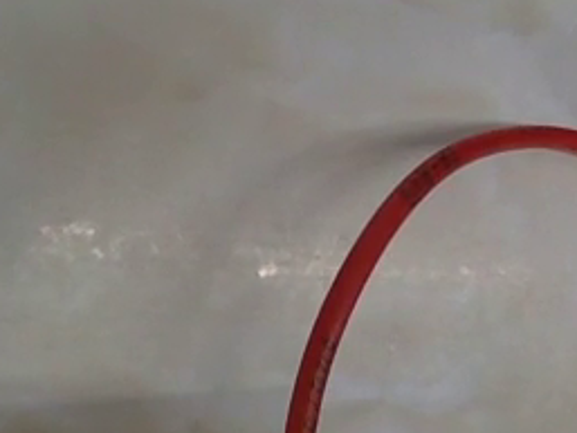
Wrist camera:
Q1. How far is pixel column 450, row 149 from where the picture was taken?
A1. Somewhere near 12.2 cm.

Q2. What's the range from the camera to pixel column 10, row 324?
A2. It's 10.0 cm away.

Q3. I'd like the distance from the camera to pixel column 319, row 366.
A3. Around 11.2 cm.

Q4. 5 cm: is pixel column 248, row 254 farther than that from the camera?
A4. yes

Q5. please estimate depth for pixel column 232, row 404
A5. Roughly 11.1 cm.

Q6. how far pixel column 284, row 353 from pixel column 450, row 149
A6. 3.6 cm or so.

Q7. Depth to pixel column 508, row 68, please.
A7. Close to 12.6 cm.

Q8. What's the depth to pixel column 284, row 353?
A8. I'd say 11.4 cm.

